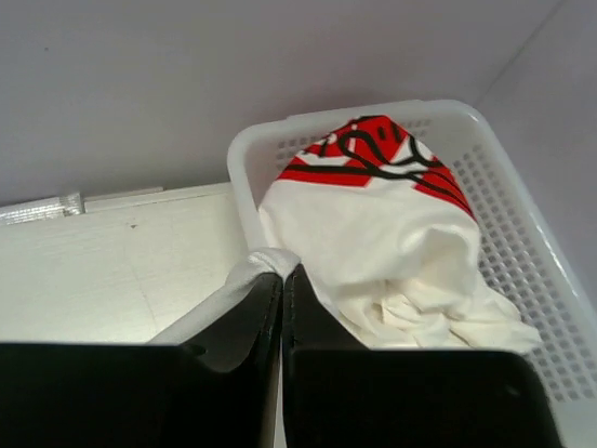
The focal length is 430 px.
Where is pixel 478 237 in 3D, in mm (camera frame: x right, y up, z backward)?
(131, -10, -306)

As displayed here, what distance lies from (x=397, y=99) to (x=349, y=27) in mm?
119

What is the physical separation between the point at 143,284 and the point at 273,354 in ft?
1.147

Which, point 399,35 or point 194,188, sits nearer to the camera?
point 399,35

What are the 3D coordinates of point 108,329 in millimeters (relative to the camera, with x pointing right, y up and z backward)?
(-168, -93, -374)

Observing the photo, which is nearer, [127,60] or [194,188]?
[127,60]

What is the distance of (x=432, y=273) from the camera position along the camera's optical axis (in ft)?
1.032

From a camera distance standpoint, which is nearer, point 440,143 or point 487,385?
point 487,385

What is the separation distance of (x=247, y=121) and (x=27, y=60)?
17.3 centimetres

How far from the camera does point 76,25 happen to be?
25.7 centimetres

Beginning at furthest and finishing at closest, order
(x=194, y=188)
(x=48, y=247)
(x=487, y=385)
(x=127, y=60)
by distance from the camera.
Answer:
(x=194, y=188)
(x=48, y=247)
(x=127, y=60)
(x=487, y=385)

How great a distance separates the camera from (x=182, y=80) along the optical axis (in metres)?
0.322

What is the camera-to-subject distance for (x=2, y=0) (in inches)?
9.17

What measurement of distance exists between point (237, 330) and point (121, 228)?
0.365 metres

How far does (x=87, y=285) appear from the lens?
386mm

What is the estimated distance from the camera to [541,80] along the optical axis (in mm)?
379

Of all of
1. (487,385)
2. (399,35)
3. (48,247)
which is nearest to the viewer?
(487,385)

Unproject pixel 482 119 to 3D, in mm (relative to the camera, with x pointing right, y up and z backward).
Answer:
(185, 104, -420)

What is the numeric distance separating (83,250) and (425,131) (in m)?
0.353

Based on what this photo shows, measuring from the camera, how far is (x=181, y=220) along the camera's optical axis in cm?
43.0

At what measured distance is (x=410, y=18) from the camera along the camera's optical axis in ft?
1.064

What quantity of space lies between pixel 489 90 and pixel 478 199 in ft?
0.384

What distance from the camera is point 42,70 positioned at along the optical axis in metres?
0.281
